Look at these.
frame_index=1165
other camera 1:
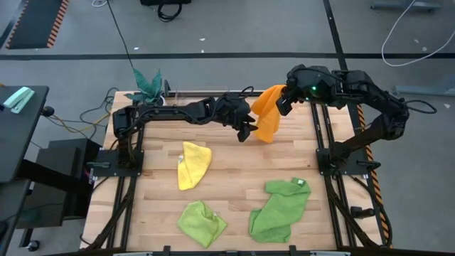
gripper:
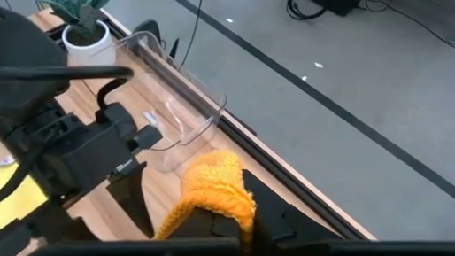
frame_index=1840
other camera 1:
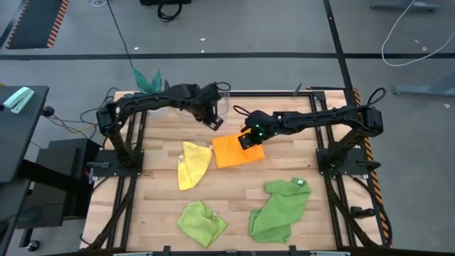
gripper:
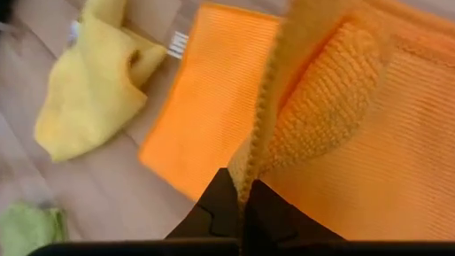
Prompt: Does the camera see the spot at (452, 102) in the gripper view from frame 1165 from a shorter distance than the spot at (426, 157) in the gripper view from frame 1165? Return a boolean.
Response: False

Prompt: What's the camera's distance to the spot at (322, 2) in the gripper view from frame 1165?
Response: 2.35 metres from the camera.

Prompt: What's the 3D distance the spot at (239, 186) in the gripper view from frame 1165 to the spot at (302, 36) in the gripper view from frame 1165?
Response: The distance is about 2.28 metres.

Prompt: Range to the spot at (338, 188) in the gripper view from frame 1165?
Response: That's 1.51 metres.

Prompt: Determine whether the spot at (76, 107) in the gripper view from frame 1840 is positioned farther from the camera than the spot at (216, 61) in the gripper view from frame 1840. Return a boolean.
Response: True

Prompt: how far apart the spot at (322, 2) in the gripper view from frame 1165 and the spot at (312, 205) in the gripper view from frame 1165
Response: Around 2.25 metres, point to point.

